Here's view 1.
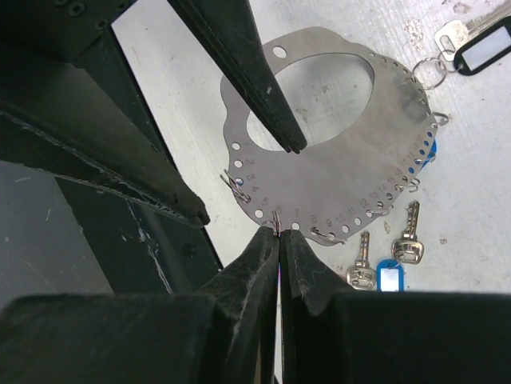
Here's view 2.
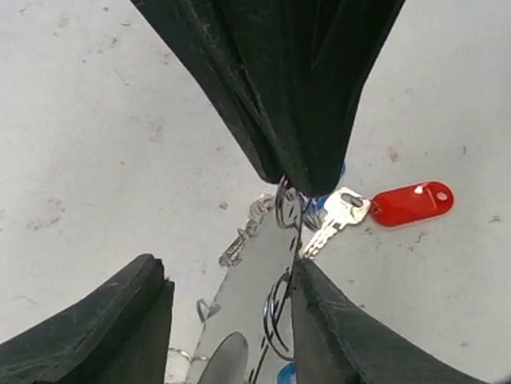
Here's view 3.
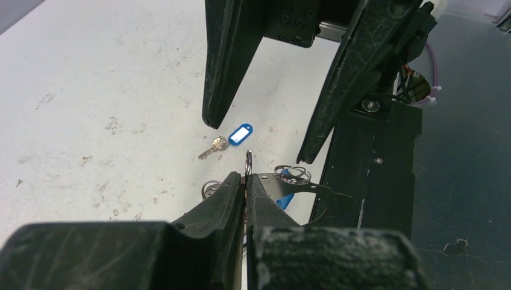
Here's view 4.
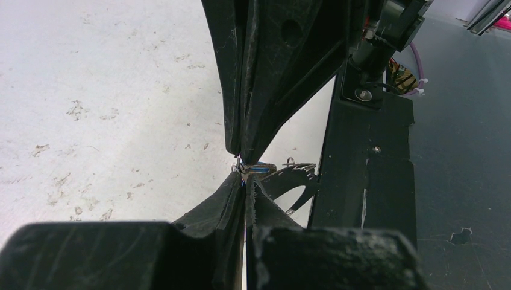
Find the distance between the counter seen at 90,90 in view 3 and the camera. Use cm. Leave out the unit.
47.1
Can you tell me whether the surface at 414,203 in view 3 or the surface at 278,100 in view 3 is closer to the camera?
surface at 414,203 in view 3
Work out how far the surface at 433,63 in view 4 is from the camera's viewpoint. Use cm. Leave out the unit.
52.3
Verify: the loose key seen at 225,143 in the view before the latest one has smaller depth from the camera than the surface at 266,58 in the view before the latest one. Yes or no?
yes
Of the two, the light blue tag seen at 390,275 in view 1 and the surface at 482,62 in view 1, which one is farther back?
light blue tag seen at 390,275 in view 1
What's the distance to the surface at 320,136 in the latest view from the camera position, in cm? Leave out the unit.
39.3
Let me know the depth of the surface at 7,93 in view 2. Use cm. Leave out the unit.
42.6
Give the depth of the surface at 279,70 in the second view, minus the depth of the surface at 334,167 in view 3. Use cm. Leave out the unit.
-29.1
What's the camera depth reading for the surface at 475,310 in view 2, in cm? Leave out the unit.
30.0
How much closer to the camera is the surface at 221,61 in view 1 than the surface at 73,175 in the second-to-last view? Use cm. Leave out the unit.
29.9
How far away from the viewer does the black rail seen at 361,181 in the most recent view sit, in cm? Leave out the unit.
35.9
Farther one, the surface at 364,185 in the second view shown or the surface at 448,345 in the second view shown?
surface at 364,185 in the second view shown
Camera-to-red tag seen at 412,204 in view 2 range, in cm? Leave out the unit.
33.3
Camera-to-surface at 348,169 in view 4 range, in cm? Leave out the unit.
36.7
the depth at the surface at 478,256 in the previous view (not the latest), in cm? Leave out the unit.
34.4
